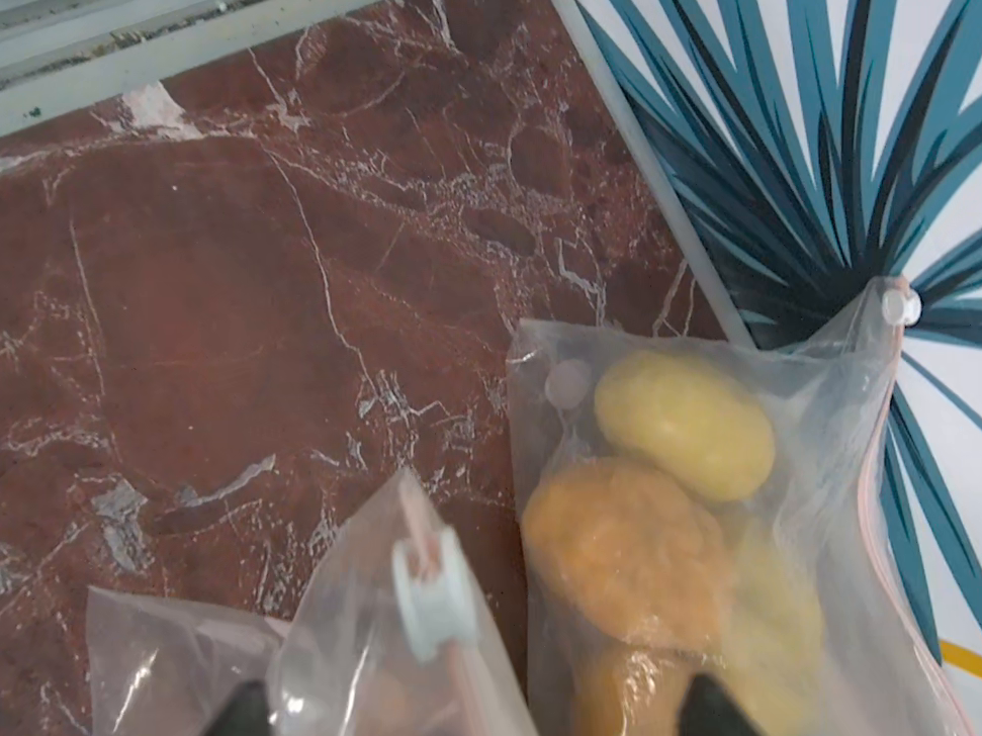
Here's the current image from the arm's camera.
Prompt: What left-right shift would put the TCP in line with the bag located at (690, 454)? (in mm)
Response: right: 87

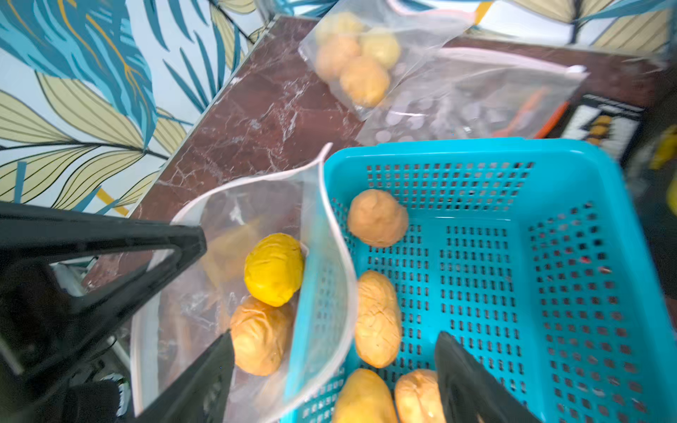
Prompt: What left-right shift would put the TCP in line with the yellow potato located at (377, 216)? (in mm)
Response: right: 48

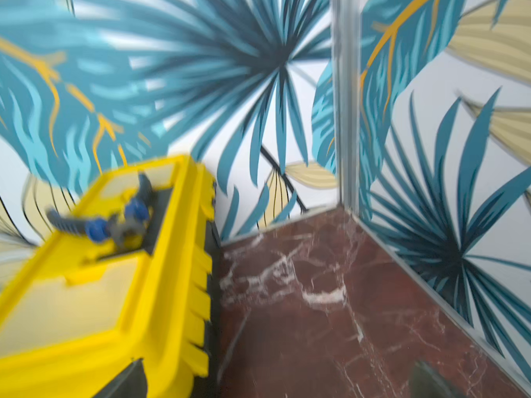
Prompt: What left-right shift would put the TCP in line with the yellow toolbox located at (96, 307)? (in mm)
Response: left: 134

